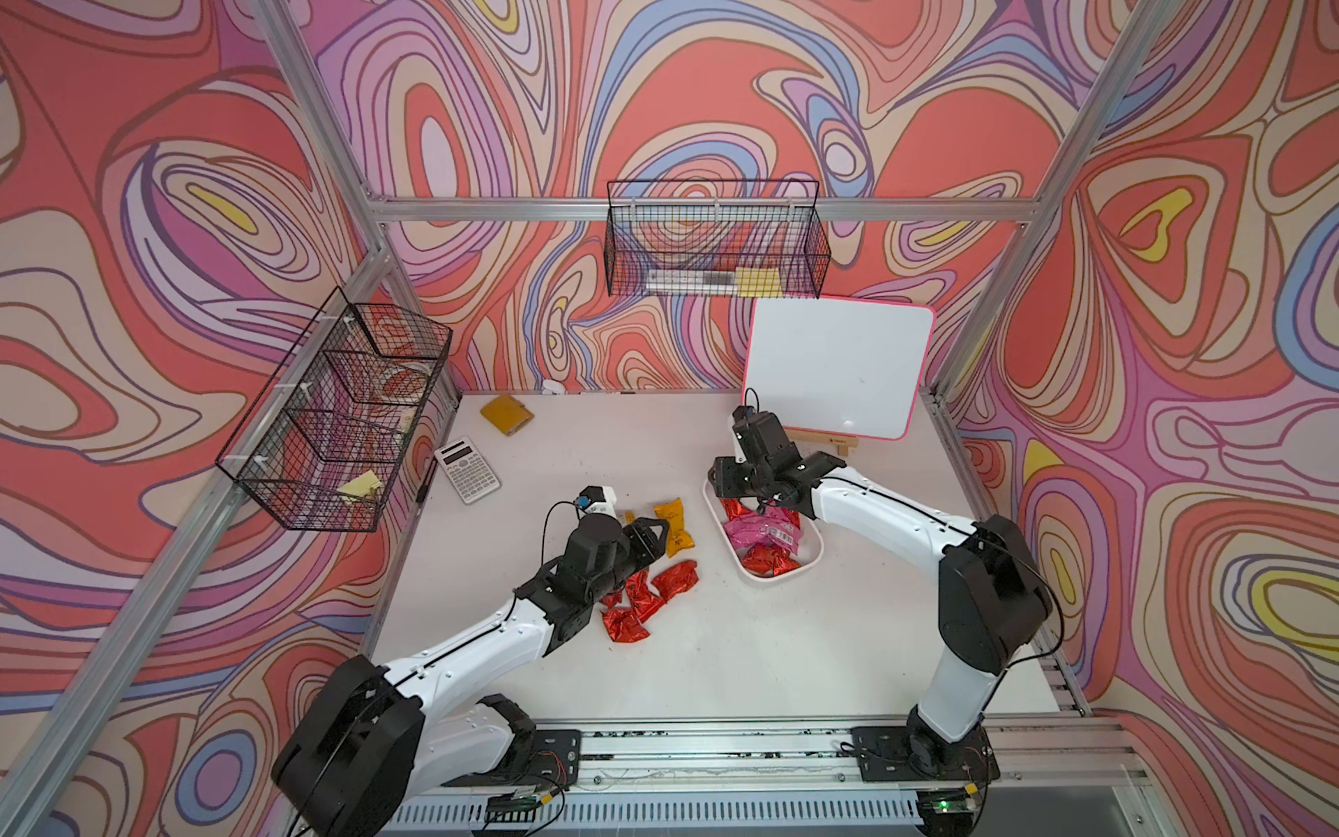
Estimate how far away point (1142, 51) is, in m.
0.720
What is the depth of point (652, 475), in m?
1.075
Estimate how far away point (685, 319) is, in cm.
111.6
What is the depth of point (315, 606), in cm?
79.8
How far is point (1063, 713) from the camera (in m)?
0.798
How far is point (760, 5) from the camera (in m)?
0.727
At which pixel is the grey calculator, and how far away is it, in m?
(465, 468), 1.068 m
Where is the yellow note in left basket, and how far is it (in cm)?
(365, 485), 72.6 cm
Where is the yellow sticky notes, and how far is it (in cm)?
(754, 282), 83.6 cm
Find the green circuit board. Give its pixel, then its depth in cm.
(517, 806), 71.5 cm
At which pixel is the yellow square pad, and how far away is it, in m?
(509, 415), 1.180 m
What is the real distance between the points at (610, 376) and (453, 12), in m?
0.699
